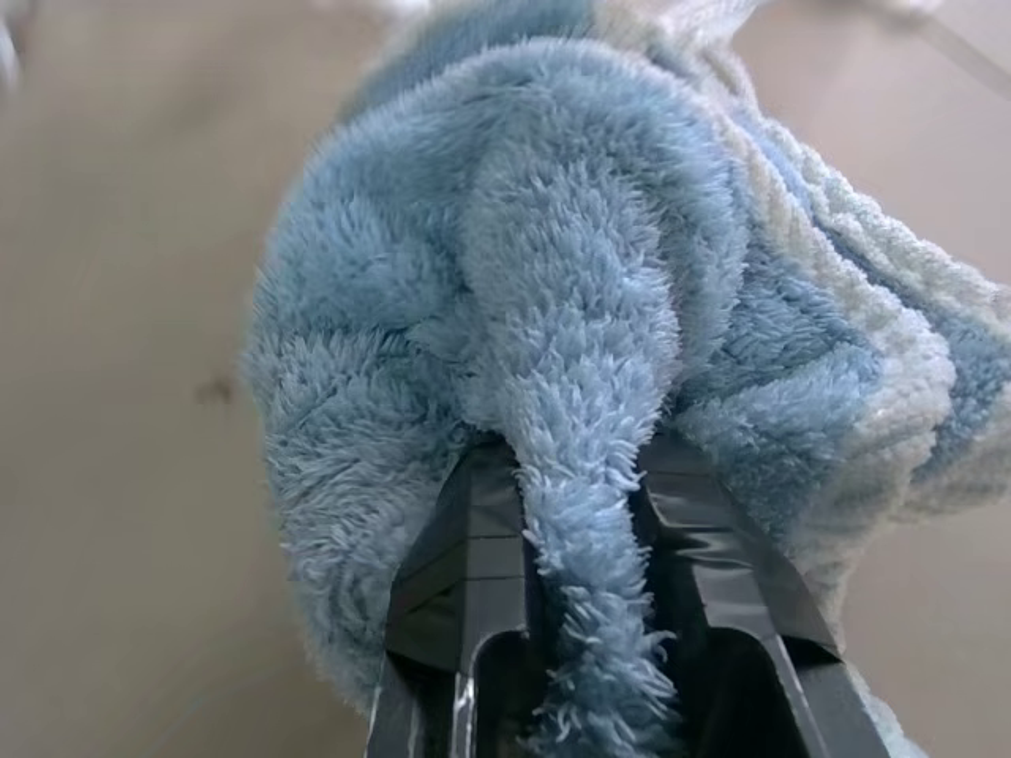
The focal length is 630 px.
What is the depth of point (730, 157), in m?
0.081
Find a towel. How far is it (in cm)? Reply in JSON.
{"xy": [553, 240], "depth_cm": 7.2}
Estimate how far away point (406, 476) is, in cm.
8.3
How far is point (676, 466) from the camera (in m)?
0.071
